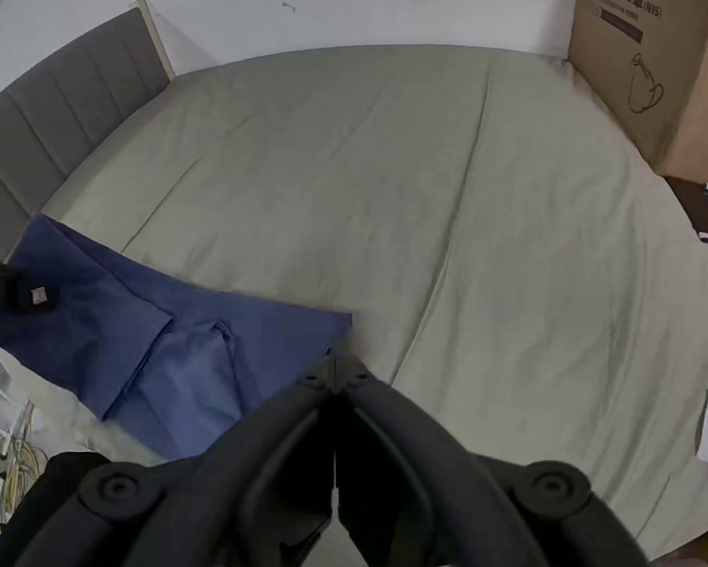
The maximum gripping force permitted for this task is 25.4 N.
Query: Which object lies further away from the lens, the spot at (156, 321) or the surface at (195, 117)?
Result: Looks like the surface at (195, 117).
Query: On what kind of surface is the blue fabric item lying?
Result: It is lying on a large, flat surface covered with a wrinkled grey-green sheet.
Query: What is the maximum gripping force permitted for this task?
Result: The maximum permitted gripping force is 25.4 N.
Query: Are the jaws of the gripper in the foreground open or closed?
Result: The gripper appears closed, with its tips meeting.
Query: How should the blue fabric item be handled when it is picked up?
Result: Pinch an edge and lift gently.
